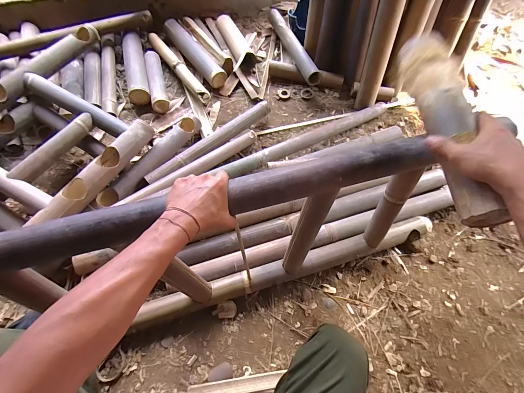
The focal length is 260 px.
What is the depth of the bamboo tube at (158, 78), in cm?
113.9
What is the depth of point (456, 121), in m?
0.377
